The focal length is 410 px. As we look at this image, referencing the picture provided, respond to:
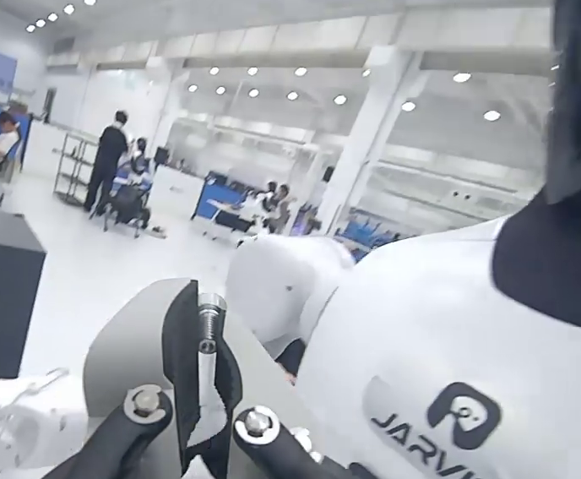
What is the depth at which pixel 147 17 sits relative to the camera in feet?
23.187

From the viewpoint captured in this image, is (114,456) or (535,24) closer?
(114,456)

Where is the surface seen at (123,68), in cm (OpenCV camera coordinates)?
(-281.7, -294.0, 700.2)

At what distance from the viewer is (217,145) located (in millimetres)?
7343

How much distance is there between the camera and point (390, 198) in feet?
20.667

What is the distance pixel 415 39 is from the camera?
540.8 cm

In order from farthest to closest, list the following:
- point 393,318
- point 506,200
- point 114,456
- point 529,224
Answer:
point 506,200 → point 529,224 → point 393,318 → point 114,456

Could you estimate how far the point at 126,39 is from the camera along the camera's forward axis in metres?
7.122

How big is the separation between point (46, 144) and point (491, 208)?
6.392m

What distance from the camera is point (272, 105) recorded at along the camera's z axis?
7101mm

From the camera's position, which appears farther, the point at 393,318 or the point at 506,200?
the point at 506,200

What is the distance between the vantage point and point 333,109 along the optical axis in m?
6.869

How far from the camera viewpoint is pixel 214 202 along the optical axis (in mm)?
6956

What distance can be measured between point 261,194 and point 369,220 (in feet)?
6.204

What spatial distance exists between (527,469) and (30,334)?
263.1 centimetres

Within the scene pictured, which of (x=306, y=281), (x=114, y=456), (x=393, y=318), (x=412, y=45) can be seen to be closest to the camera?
(x=114, y=456)

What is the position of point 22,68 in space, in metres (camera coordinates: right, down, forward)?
(-4.430, -2.931, 6.485)

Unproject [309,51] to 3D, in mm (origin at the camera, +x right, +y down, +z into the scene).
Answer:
(229, -2610, 6369)

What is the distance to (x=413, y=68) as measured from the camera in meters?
5.735

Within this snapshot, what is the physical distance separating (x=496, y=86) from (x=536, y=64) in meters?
0.693

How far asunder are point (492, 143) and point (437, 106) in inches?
33.80

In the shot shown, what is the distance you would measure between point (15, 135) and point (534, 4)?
18.741 feet

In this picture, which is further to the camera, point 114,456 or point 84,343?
point 84,343
